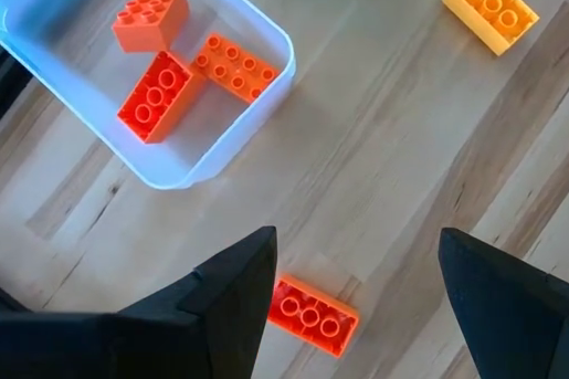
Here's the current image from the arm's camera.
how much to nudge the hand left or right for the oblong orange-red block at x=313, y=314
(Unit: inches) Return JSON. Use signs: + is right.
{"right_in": -0.9}
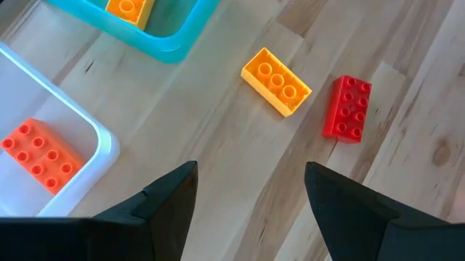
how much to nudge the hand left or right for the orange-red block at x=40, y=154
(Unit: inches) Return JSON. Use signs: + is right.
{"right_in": -6.8}
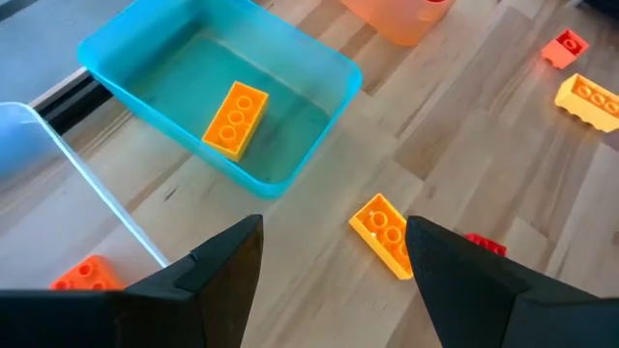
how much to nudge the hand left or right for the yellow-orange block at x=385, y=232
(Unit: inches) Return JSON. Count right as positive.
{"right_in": 1.9}
